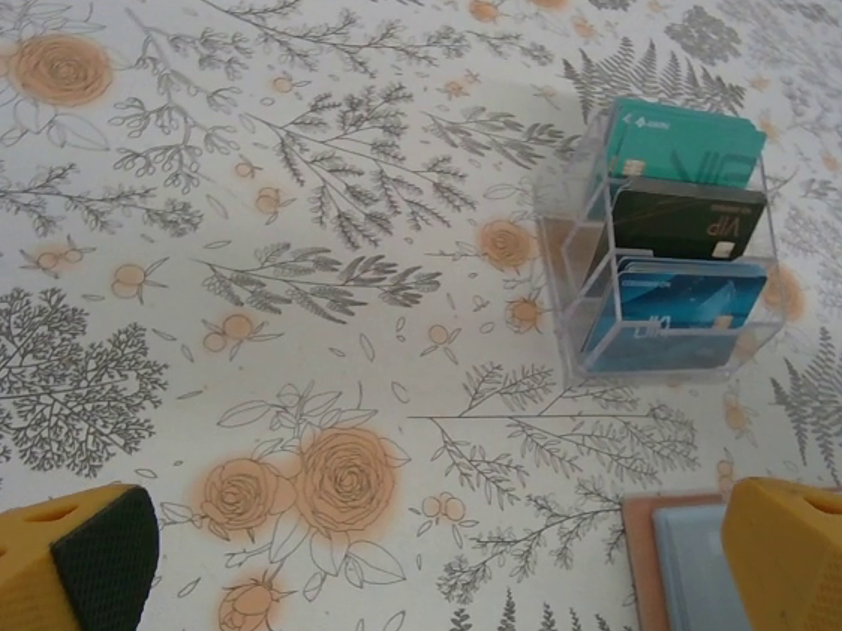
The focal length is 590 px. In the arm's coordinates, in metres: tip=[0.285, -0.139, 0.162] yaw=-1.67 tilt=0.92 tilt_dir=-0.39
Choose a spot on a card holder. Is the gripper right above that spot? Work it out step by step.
Card holder: at (583, 254)
Going straight down, the gripper lands at: (300, 537)
Error right in the image ≈ 0.119 m
Error up in the image ≈ 0.125 m
Image right, in the arm's axes = (cos(yaw), sin(yaw)) = (cos(-1.67), sin(-1.67)) = (-0.099, -0.995)
Image up, in the arm's axes = (-sin(yaw), cos(yaw)) = (0.995, -0.099)
Move = error right · image right + error up · image up = 0.119 · (-0.099, -0.995) + 0.125 · (0.995, -0.099) = (0.113, -0.131) m
Goal = tip + move = (0.285, -0.139) + (0.113, -0.131) = (0.398, -0.270) m
Length of the move = √(0.113² + (-0.131)²) = 0.173 m
Lined up (within 0.02 m)? 0.173 ≥ 0.02, so no
